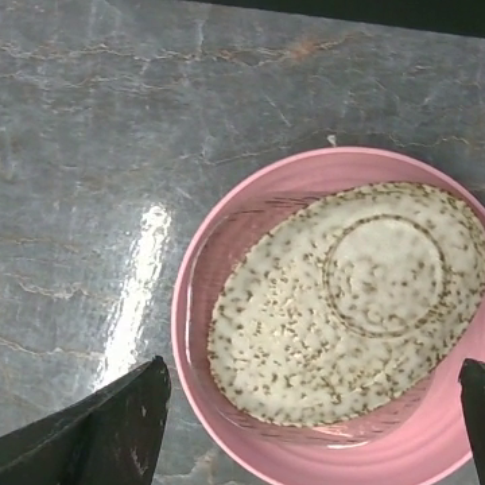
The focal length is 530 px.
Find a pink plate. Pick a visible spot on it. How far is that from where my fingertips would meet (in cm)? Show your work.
Where the fingertips would meet: pixel (314, 374), depth: about 14.9 cm
Pink plate: pixel (394, 466), depth: about 31.0 cm
Ahead = object depth - fingertip depth = 31.0 - 14.9 = 16.1 cm
Right of the fingertips: about 4.5 cm
Down from the fingertips: about 7.7 cm
Total distance = sqrt(ahead^2 + right^2 + down^2) = sqrt(16.1^2 + 4.5^2 + 7.7^2) = 18.4 cm
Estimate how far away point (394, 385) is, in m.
0.289
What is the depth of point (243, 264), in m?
0.298
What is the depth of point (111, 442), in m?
0.108
